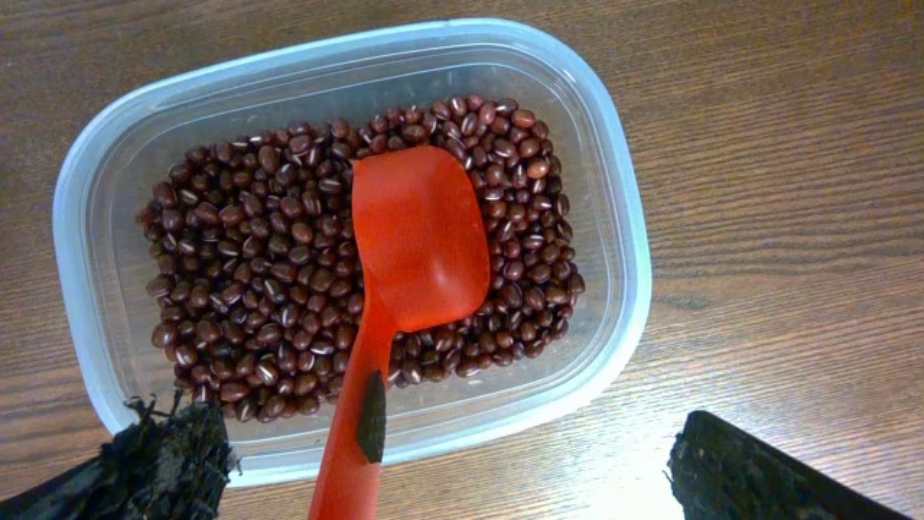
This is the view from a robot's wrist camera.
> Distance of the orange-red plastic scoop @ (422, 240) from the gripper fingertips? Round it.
Around 2 in.
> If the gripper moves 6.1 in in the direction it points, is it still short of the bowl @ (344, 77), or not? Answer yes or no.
No.
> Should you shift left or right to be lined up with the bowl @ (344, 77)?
Left.
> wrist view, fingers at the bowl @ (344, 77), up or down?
Up.
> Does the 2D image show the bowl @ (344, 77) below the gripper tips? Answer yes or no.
No.
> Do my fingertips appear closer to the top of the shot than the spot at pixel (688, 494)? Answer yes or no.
Yes.
